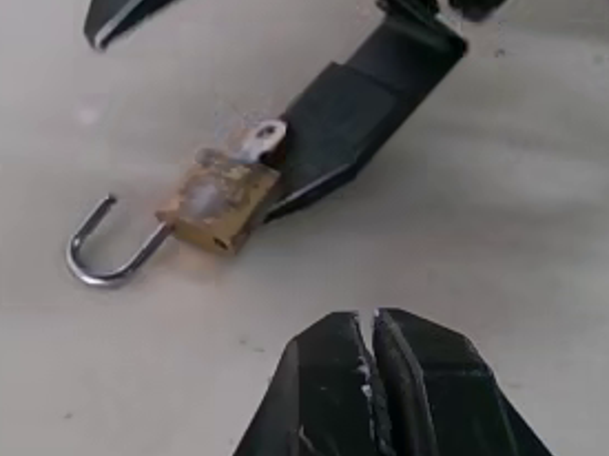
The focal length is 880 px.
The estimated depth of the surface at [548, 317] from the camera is 20.9cm.
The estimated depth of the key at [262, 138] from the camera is 22.0cm.
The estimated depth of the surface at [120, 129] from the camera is 23.8cm.
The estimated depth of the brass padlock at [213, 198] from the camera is 20.8cm.
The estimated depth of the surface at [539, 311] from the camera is 21.0cm.
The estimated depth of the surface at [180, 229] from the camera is 21.0cm.
